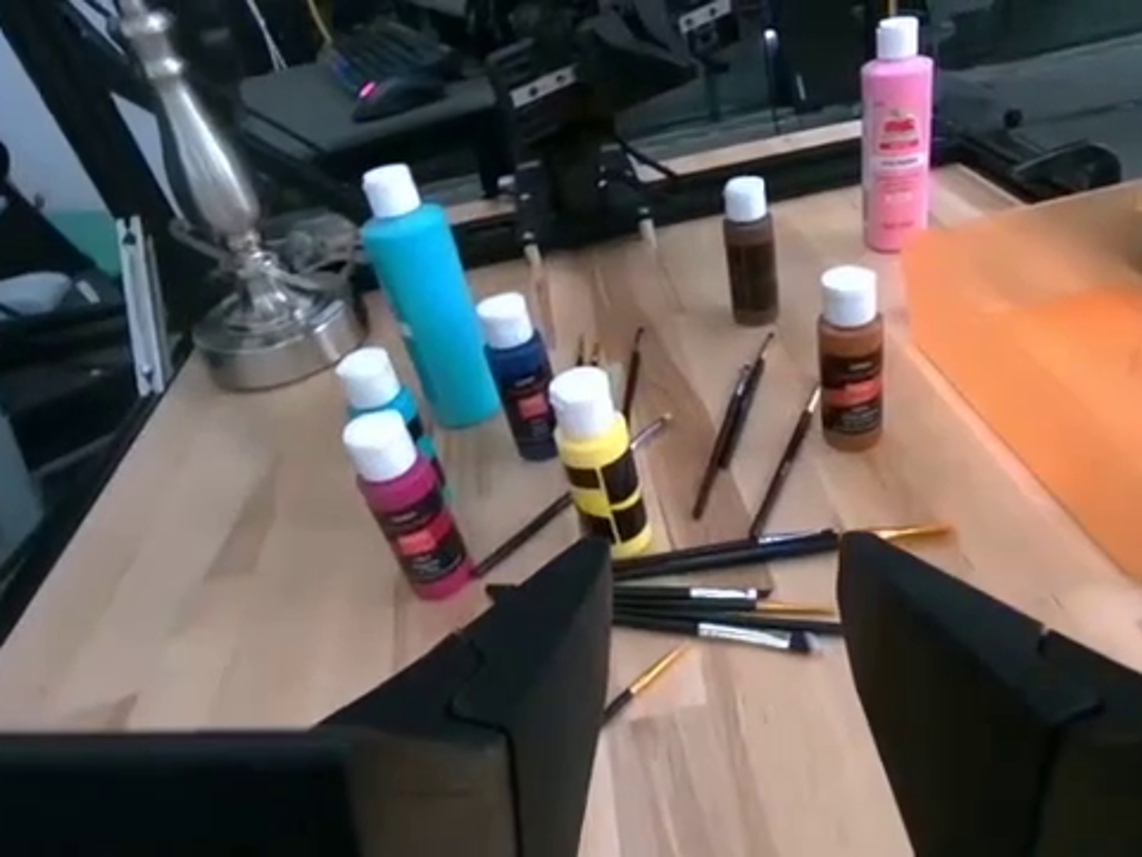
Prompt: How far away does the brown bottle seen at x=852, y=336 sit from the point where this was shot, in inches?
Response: 15.3

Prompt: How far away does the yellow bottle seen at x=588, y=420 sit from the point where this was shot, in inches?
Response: 13.5

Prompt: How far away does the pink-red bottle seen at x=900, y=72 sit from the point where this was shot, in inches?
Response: 21.1

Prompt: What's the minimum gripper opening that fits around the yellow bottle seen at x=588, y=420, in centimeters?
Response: 3.0

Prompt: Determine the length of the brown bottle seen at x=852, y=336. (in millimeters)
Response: 101

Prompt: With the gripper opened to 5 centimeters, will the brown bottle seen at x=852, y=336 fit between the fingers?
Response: yes

